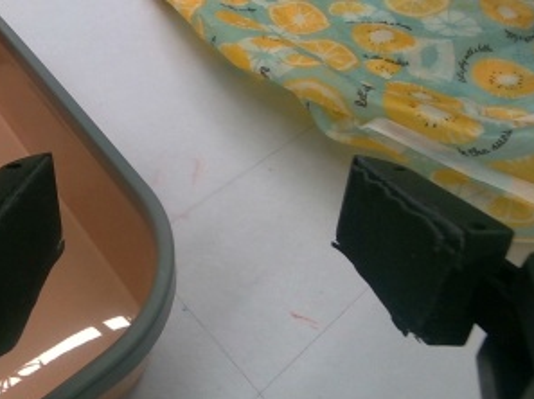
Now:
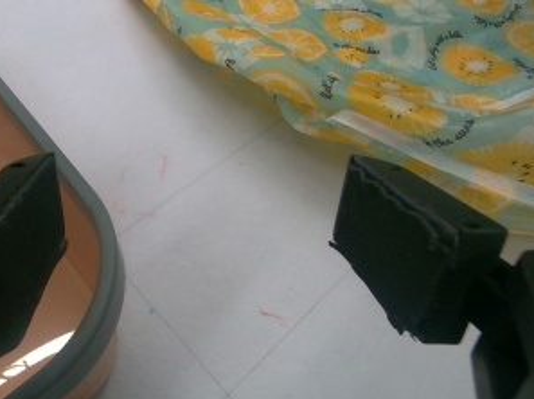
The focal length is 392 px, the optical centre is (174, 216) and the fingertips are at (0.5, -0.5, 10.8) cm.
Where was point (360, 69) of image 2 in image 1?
[390, 79]
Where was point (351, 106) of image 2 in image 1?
[386, 115]
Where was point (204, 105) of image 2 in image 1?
[235, 111]
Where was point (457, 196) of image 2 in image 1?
[491, 206]
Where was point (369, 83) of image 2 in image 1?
[402, 93]
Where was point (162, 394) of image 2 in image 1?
[195, 391]
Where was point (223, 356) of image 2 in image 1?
[255, 356]
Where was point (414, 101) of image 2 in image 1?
[449, 111]
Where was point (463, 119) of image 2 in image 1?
[500, 129]
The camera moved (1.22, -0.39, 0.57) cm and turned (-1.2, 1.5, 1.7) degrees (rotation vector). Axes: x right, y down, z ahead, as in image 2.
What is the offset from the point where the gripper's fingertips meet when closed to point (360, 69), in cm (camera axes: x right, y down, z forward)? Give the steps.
In image 1: (390, 79)
Lens distortion: small
With the camera's turn undone = (390, 79) rotated by (1.2, -1.5, -1.7) degrees = (374, 66)
Disparity in x = 374 - 360 = 14 px
Pixels from centre = 374 - 174 = 200 px
Depth = (focal length * move right - pixels from centre * move ahead) / disparity = (392 * 1.22 - 200 * 0.57) / 14 = (478.24 - 114) / 14 = 364.24 / 14 = 26.0 cm
Right of the camera: about 12.4 cm
Down from the camera: about -9.9 cm
Offset = (right, down, depth) - fingertips = (12.4, -9.9, 26.0) - (0.5, -0.5, 10.8) = (11.9, -9.4, 15.2) cm
Between the fingers? no
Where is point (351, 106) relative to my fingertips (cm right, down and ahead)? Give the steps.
In image 1: (386, 115)
Lens distortion: small
With the camera's turn undone = (386, 115) rotated by (1.2, -1.5, -1.7) degrees = (371, 102)
Disparity in x = 371 - 351 = 20 px
Pixels from centre = 371 - 174 = 197 px
Depth = (focal length * move right - pixels from centre * move ahead) / disparity = (392 * 1.22 - 197 * 0.57) / 20 = (478.24 - 112.29) / 20 = 365.95 / 20 = 18.3 cm
Right of the camera = (x - centre x) * depth / focal length = (351 - 174) * 18.3 / 392 = 8.3 cm
Down from the camera = (y - centre y) * depth / focal length = (106 - 216) * 18.3 / 392 = -5.1 cm
Offset = (right, down, depth) - fingertips = (8.3, -5.1, 18.3) - (0.5, -0.5, 10.8) = (7.8, -4.6, 7.5) cm
Between the fingers? no
